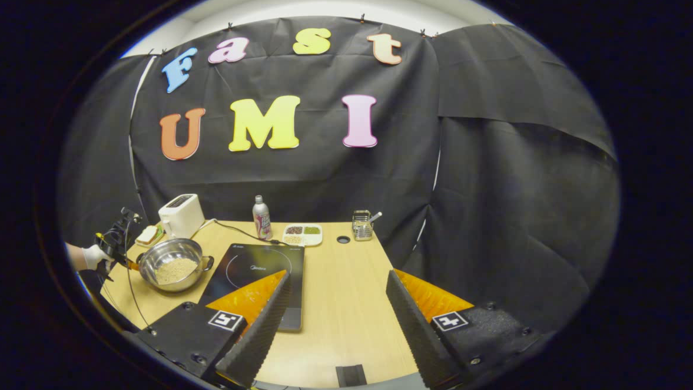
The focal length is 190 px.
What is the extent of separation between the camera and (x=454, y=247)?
2.642ft

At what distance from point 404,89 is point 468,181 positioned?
23.72 inches

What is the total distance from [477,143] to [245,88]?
3.661 ft

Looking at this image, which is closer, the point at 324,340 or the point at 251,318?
the point at 251,318

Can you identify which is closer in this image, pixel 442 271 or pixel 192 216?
pixel 192 216

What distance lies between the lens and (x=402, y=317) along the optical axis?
0.10 m

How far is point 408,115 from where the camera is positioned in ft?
2.78

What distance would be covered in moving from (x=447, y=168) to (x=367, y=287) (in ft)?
2.41

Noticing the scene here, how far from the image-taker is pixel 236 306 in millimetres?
78

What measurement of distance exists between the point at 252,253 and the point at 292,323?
31.8 cm

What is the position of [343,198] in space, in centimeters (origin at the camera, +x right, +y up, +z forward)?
(-1.5, -1.9, 96.0)

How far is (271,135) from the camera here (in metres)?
0.82

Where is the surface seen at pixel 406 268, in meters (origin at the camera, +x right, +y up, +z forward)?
(0.431, -0.587, 1.201)

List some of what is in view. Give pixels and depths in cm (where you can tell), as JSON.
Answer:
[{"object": "cooktop", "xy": [254, 274], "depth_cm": 44.8}, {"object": "pot", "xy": [172, 271]}]

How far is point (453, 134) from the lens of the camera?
30.12 inches

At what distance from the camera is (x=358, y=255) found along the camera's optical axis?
24.96 inches

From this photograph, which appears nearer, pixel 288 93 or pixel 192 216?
pixel 192 216

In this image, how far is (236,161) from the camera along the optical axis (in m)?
0.81
